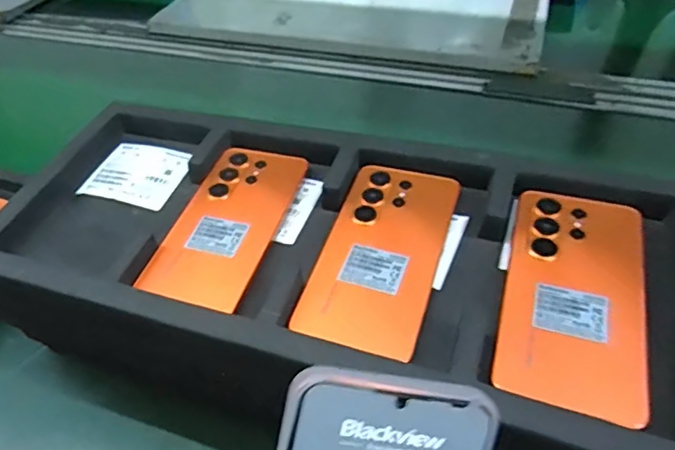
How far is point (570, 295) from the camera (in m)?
0.314
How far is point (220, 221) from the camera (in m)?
0.392
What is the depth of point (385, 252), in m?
0.351
